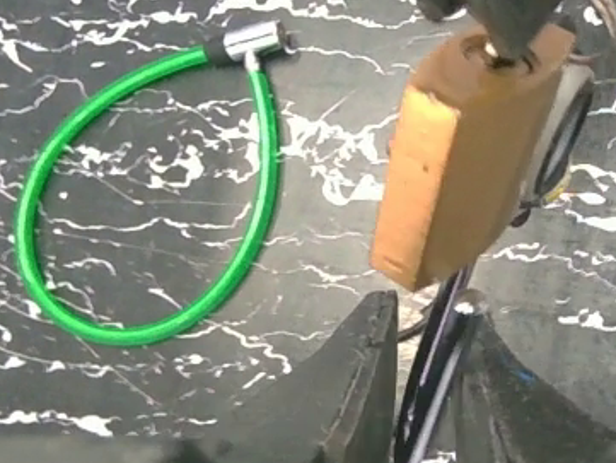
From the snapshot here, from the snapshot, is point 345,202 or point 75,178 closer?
point 345,202

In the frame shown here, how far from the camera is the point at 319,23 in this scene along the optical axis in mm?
538

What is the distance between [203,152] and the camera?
54.9 centimetres

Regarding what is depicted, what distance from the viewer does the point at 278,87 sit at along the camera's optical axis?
1.769ft

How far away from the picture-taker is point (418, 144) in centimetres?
10.3

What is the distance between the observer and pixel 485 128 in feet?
0.342

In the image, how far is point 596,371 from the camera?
43.9 cm

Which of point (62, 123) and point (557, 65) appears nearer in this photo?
point (557, 65)

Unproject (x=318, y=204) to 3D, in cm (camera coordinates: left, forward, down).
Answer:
(-0.9, 51.5, -1.9)

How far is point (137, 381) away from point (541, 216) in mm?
298

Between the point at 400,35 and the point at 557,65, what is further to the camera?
the point at 400,35

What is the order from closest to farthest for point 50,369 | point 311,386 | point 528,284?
point 311,386 < point 528,284 < point 50,369

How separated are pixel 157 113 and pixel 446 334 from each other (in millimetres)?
473

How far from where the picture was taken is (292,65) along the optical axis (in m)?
0.539

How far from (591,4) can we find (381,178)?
0.612ft

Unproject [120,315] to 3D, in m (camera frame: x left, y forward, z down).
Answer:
(0.128, 0.547, 0.059)

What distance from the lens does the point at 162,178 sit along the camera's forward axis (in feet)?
1.822

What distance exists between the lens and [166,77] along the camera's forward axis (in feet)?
1.867

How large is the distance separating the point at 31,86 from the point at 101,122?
70 millimetres

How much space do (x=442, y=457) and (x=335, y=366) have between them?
1.269 ft

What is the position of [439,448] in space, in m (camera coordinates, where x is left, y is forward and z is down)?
(-0.084, 0.462, 0.137)

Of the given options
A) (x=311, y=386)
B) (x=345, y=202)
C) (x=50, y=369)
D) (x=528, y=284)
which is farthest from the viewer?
(x=50, y=369)
